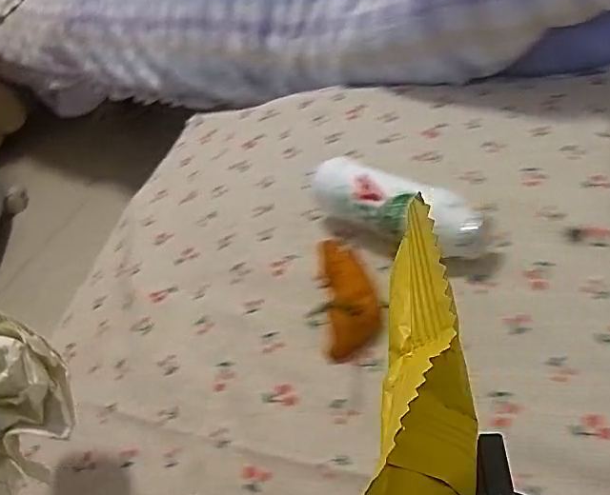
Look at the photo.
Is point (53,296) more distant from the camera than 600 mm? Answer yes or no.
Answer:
yes
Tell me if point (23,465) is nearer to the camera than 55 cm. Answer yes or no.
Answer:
yes
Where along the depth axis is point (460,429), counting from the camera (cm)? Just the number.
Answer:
8.6
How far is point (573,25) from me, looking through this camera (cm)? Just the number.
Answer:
35.9
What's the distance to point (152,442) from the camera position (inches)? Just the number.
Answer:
11.8
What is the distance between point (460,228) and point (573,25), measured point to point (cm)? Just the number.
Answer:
19.3
